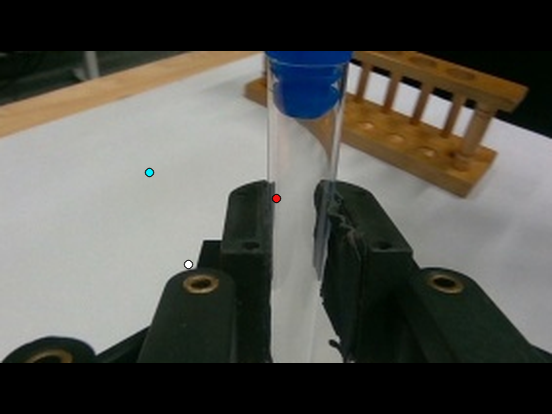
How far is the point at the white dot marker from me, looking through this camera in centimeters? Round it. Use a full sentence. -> The point at the white dot marker sits 27 centimeters from the camera.
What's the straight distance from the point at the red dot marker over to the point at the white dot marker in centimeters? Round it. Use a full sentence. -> The distance of the point at the red dot marker from the point at the white dot marker is about 20 centimeters.
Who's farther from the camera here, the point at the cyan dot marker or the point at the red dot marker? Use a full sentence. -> Between the point at the cyan dot marker and the point at the red dot marker, the object deeper in the scene is the point at the cyan dot marker.
